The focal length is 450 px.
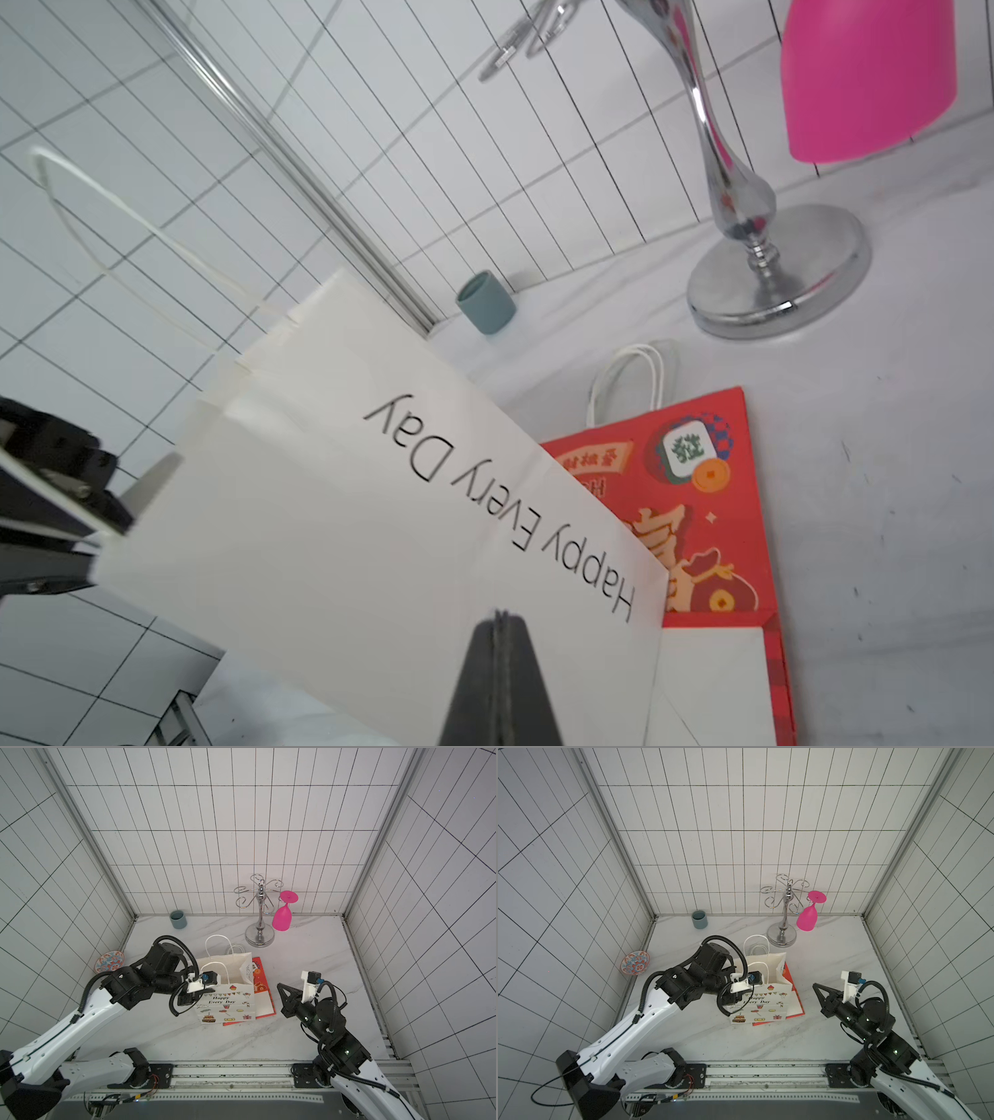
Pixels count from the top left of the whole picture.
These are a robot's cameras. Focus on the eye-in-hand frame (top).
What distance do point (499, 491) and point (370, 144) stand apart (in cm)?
68.9

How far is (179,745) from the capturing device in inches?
20.68

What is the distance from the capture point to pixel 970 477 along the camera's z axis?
237 millimetres

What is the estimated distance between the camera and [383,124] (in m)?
0.70

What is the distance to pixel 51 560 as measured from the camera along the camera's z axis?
20.4cm

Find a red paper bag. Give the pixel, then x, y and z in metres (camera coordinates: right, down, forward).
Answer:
(698, 526), at (0.138, 0.099, 0.306)

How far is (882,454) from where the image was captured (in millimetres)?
272

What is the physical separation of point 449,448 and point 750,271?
356 mm

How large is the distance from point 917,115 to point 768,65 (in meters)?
0.26

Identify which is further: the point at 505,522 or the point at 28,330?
the point at 28,330

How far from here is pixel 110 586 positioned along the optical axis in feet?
0.45

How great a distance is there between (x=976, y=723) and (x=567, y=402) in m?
0.36

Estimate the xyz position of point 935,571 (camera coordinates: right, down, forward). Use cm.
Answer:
(22.1, 9.3, 22.3)

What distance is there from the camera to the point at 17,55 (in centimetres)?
61.0

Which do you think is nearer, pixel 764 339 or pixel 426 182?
pixel 764 339

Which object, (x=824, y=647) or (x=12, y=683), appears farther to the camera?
(x=12, y=683)

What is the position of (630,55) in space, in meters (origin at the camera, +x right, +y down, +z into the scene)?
(0.147, -0.325, 0.503)

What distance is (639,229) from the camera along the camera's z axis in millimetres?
645
